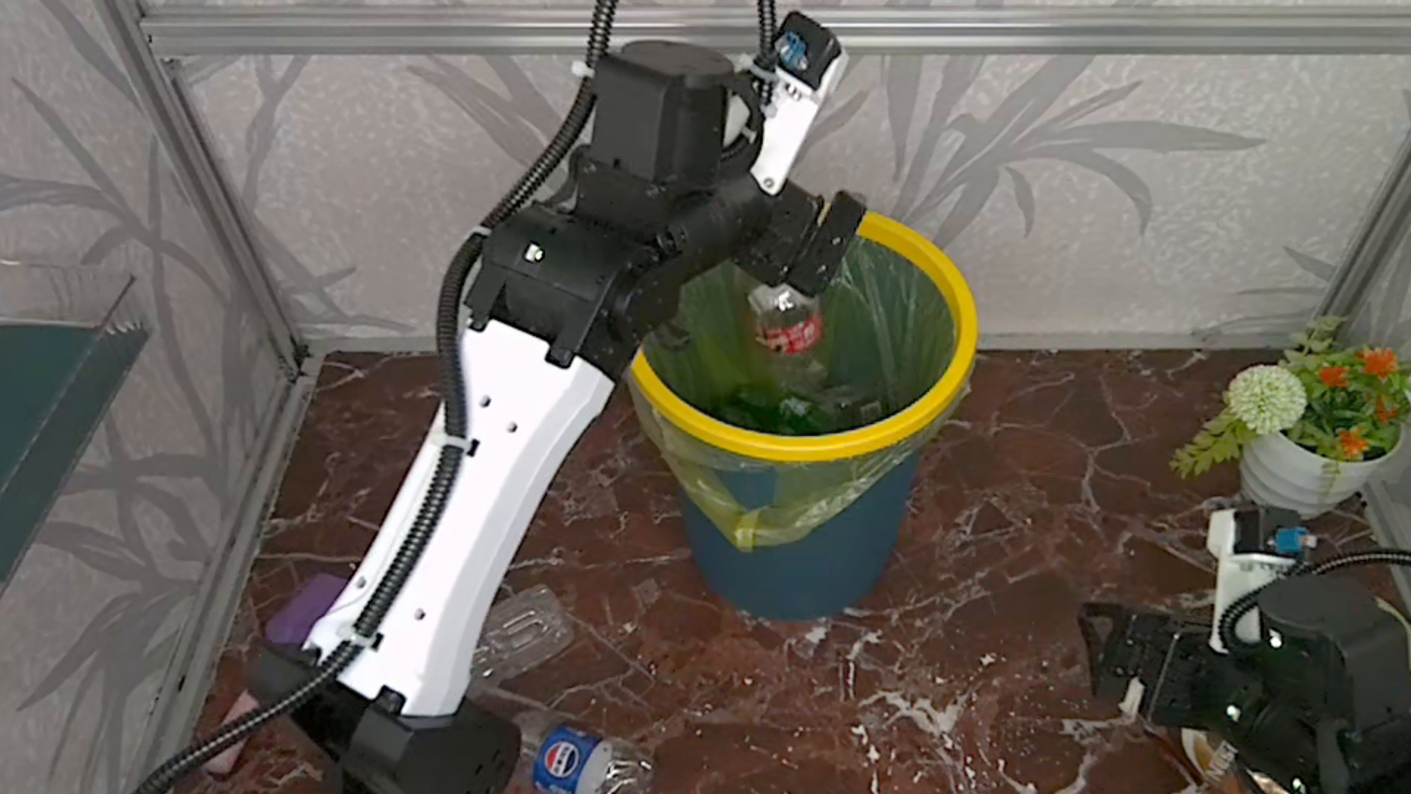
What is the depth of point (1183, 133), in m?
1.09
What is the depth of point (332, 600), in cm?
102.4
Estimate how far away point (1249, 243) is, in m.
1.20
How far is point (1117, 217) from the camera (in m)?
1.16
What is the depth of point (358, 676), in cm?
48.4
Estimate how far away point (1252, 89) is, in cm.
105.1
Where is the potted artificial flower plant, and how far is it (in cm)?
(1302, 429), 99.9 cm
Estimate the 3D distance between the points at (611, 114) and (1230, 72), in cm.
77.0
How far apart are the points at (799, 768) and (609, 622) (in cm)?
22.5
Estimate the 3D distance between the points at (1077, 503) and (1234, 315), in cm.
35.7
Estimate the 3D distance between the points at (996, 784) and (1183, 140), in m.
0.66
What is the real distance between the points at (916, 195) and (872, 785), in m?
0.60
